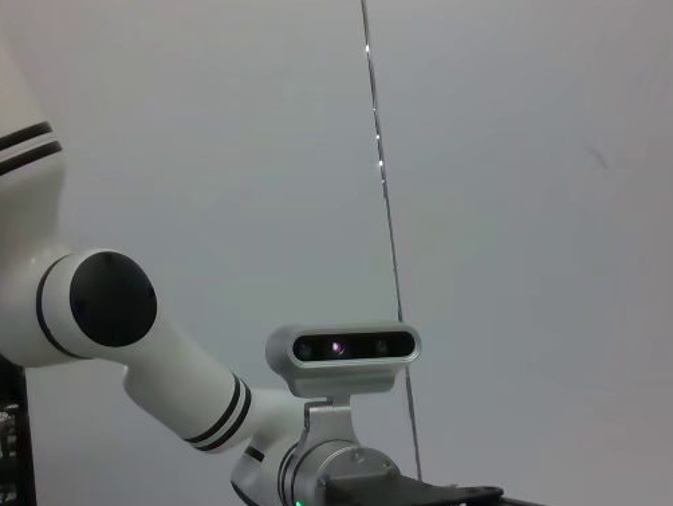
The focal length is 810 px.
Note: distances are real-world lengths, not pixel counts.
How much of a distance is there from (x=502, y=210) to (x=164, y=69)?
40.8cm

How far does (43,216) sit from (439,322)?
51.1cm

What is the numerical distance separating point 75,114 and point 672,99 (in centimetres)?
67.1

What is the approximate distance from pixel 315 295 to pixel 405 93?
250 mm

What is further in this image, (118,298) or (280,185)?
(280,185)

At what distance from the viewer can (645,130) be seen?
3.074ft

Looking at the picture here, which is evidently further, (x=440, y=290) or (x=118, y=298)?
(x=440, y=290)

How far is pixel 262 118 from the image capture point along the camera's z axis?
905 millimetres

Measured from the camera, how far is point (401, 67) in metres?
0.919

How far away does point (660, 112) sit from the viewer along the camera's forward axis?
94.0 centimetres

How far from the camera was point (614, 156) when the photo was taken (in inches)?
36.70

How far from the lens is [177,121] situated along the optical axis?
2.946ft

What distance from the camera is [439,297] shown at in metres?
0.907

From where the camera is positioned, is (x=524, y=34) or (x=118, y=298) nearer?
(x=118, y=298)

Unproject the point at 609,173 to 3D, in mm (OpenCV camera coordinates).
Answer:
(310, -90, 930)

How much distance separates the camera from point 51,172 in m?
0.495

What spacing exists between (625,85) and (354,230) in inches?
13.93

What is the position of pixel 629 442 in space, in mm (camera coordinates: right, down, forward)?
(328, 212, 916)

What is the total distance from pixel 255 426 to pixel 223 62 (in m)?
0.476

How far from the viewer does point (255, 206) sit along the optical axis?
2.948 feet

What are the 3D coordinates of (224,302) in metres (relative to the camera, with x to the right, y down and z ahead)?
(-0.123, 0.055, 0.890)
